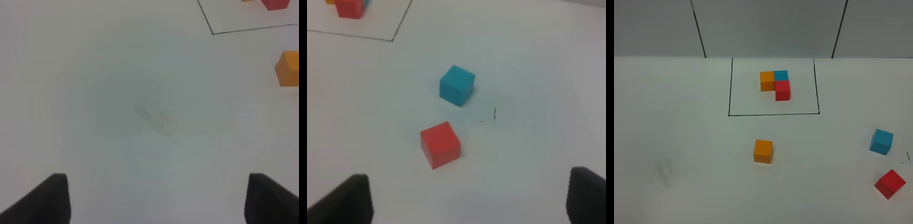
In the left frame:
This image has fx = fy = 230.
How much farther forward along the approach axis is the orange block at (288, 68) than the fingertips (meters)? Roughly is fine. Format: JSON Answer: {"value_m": 0.23}
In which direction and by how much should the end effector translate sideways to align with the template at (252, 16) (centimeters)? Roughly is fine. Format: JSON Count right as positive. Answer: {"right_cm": 18}
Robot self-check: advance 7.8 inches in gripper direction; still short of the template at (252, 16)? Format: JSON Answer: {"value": true}
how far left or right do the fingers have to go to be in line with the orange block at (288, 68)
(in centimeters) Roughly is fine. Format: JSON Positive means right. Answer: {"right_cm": 19}
